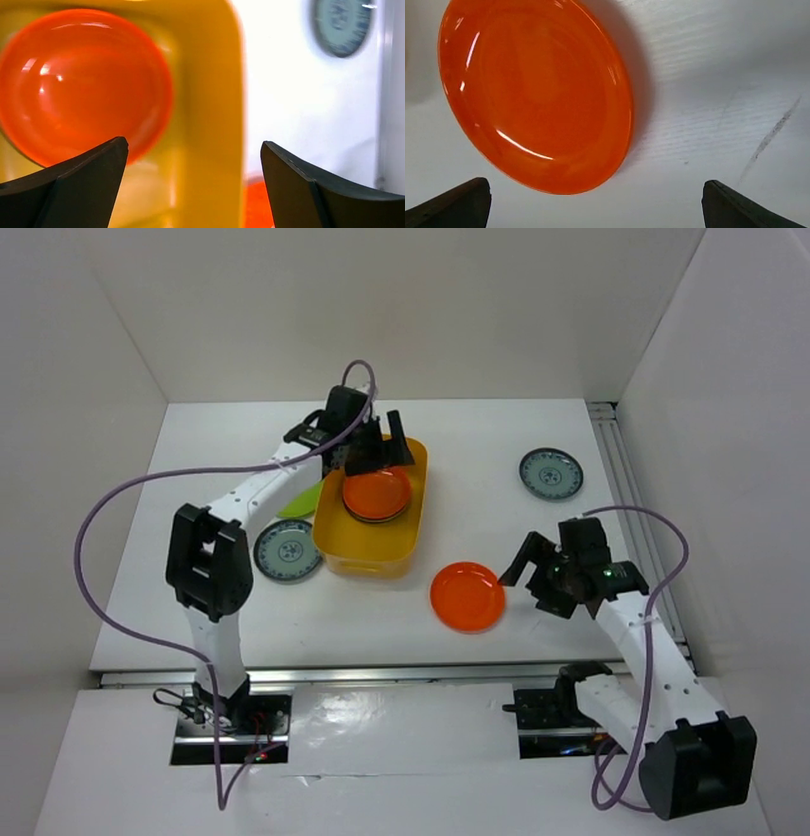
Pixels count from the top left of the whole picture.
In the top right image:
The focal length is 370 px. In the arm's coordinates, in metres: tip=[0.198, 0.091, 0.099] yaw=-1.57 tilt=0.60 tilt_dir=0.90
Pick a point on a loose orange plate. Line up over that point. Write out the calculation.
Loose orange plate: pixel (534, 80)
Going straight down, the gripper lands at: (670, 107)
Error right in the image ≈ -0.089 m
Error up in the image ≈ 0.004 m
Image right, in the arm's axes = (cos(yaw), sin(yaw)) = (cos(-1.57), sin(-1.57)) = (0.001, -1.000)
Image up, in the arm's axes = (-sin(yaw), cos(yaw)) = (1.000, 0.001)
Move = error right × image right + error up × image up = -0.089 × (0.001, -1.000) + 0.004 × (1.000, 0.001) = (0.004, 0.089) m
Target = tip + move = (0.198, 0.091) + (0.004, 0.089) = (0.202, 0.180) m
Distance to move = √(0.004² + 0.089²) = 0.089 m
Lined up to begin with (within 0.02 m)? 0.089 ≥ 0.02, so no
